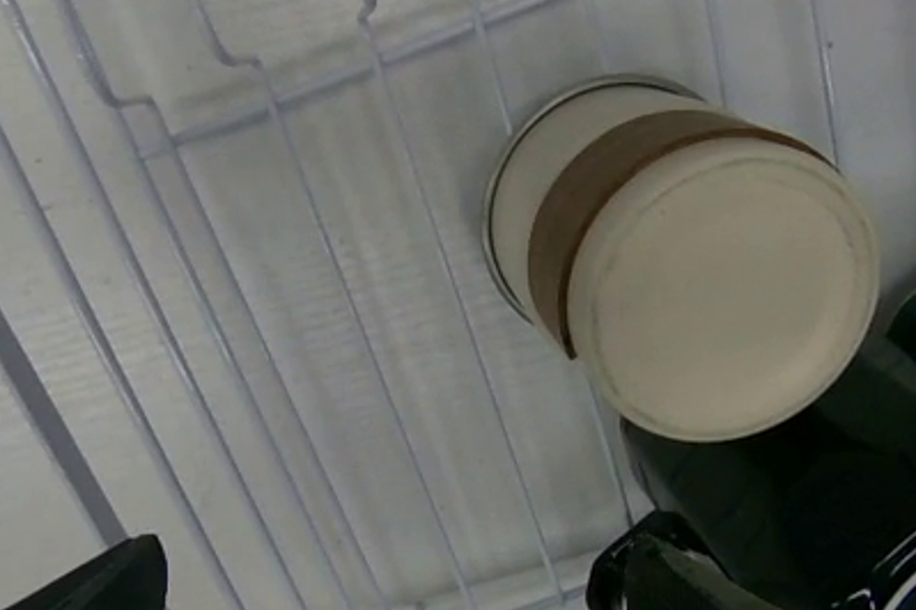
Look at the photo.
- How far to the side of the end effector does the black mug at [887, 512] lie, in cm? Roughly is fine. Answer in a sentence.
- Compared with the fingertips, the black mug at [887, 512] sits off to the side by 11 cm right.
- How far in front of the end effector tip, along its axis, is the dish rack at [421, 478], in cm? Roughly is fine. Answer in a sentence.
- The axial distance from the jaws to the dish rack at [421, 478] is 11 cm.
